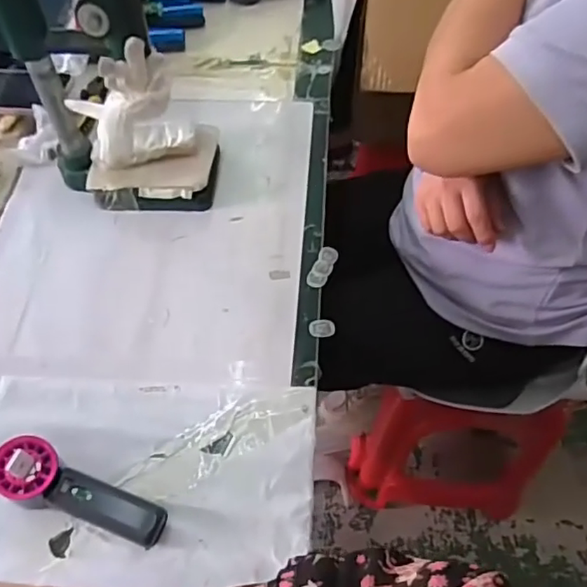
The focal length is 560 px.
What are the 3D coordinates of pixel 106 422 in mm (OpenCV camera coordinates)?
(-187, 129, 537)

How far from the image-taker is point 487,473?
1.209m

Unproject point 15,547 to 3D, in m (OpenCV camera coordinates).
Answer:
(-0.251, 0.228, 0.462)

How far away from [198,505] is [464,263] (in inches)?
17.02

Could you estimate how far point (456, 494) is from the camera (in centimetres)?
122.6

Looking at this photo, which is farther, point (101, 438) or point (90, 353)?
point (90, 353)

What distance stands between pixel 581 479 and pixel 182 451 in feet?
3.475

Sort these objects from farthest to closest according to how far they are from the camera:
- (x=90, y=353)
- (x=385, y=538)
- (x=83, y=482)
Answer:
(x=385, y=538) → (x=90, y=353) → (x=83, y=482)

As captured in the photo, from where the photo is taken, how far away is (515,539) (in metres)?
1.160

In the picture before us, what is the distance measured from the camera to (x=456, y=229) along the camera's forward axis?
25.03 inches

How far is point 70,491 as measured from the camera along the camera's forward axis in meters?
0.463

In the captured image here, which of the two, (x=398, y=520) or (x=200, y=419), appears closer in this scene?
(x=200, y=419)

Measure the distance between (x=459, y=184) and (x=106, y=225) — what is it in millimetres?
409

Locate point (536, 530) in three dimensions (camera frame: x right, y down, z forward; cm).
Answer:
(51.3, 50.8, 118.0)

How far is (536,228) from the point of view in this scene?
0.640 m

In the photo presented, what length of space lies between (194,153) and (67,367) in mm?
309

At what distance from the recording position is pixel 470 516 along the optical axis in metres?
1.189

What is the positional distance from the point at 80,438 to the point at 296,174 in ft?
1.397

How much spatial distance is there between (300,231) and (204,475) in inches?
12.55

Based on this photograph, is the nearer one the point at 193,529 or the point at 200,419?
the point at 193,529

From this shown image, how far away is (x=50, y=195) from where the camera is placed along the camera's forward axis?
0.735 meters

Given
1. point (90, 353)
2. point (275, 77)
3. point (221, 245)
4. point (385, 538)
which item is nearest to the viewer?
point (90, 353)

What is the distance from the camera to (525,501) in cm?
122.0
